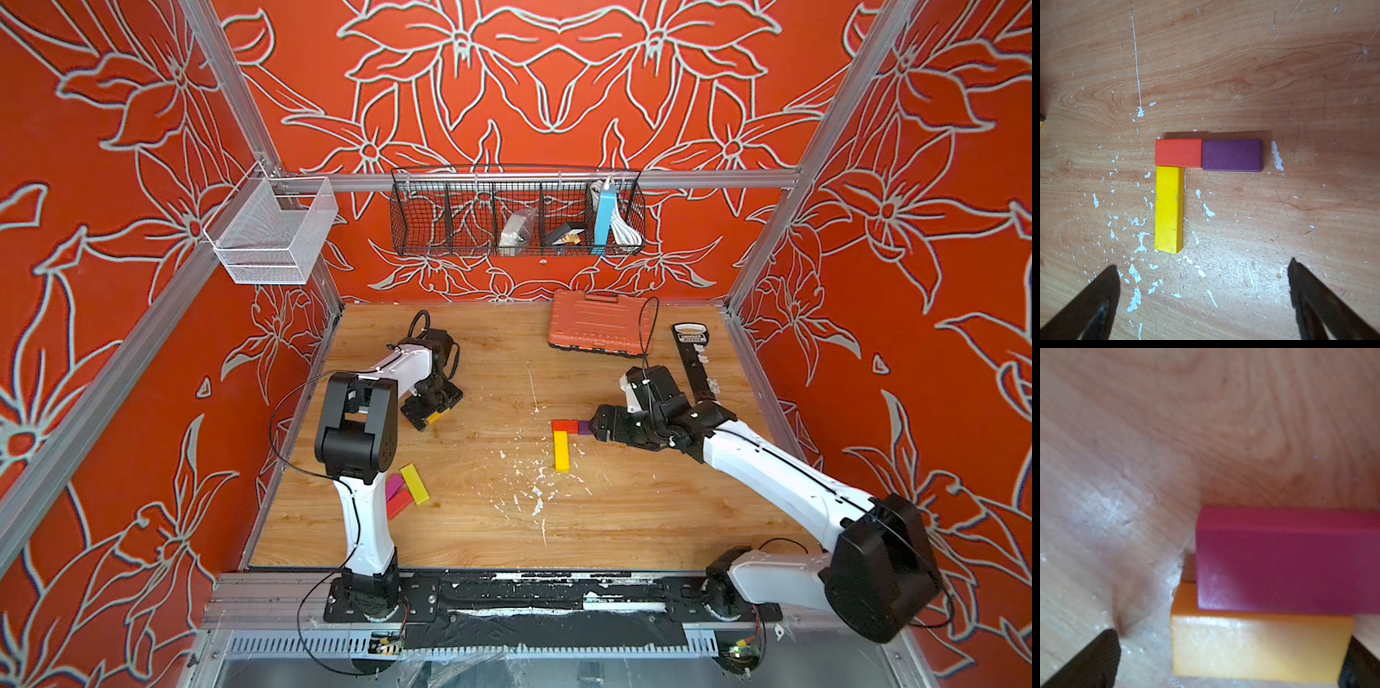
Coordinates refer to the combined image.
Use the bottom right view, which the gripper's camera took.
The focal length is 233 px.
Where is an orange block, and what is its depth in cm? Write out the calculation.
Position in the image: (1258, 649)
Endpoints: (1170, 626), (1342, 663)
Size in pixels = √((1342 - 1170)² + (663 - 626)²) = 176 px
Physical size ≈ 6.1 cm
Distance from the camera = focal length × physical size / size in pixels = 233 × 6.1 / 176 = 8.1 cm
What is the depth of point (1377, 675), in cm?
6.9
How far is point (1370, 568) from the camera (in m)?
0.067
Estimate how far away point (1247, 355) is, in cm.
6.3
